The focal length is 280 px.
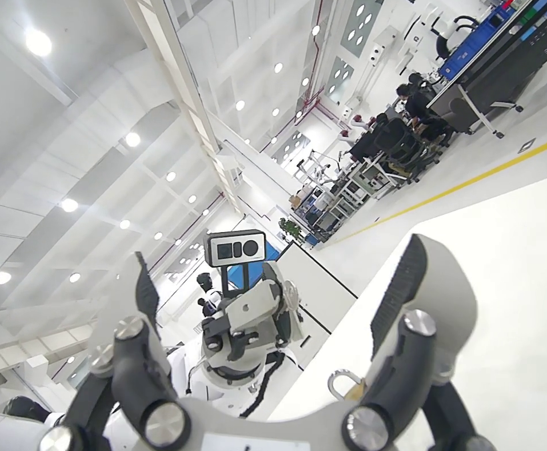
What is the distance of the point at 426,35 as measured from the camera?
3.50 meters

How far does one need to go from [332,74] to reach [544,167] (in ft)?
19.27

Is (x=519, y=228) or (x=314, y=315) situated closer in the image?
(x=519, y=228)

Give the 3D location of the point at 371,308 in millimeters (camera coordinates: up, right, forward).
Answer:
(-158, 190, 526)

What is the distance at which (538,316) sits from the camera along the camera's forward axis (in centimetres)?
22.6

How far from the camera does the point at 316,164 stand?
6.15m

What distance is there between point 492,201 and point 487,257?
0.13 metres

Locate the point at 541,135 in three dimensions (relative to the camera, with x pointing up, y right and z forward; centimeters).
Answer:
(66.6, 197.3, 201.2)

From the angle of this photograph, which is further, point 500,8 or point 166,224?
point 166,224

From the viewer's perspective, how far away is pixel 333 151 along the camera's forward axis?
635.0 centimetres

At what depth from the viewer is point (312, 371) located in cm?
54.2

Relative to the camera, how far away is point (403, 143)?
14.686 feet

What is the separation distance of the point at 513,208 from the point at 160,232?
6.28 m

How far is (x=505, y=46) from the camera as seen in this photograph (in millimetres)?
2297

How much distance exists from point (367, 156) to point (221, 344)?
17.546 ft

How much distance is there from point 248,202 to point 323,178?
1762mm

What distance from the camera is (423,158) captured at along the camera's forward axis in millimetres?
4537

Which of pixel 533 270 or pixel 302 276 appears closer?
pixel 533 270

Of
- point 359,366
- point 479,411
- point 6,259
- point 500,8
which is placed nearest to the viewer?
point 479,411

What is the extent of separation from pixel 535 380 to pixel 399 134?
4.89 metres

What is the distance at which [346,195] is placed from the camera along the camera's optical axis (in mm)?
6137

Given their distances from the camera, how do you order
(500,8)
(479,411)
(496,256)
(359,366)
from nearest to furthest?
(479,411)
(496,256)
(359,366)
(500,8)

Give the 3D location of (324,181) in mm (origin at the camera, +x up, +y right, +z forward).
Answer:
(979, 1126, 6074)
